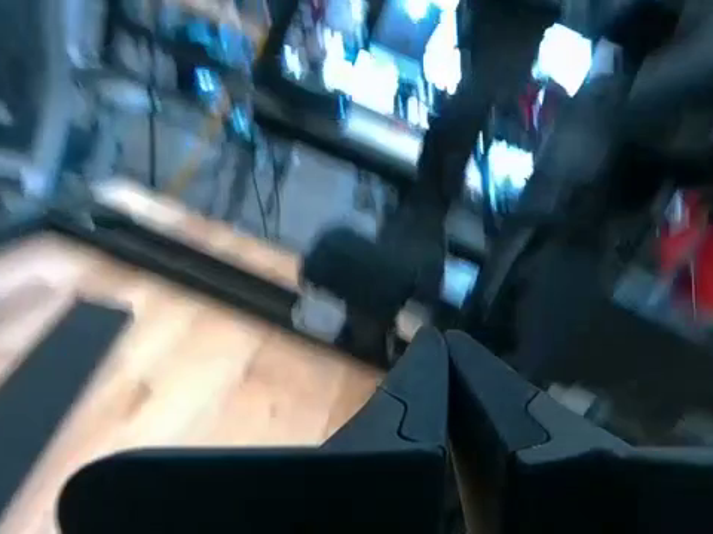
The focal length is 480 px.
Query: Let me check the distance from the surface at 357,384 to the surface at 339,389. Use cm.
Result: The Euclidean distance from the surface at 357,384 to the surface at 339,389 measures 2.3 cm.
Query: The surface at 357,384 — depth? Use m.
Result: The distance from the camera to the surface at 357,384 is 0.499 m.
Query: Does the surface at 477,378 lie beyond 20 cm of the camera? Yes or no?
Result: No.
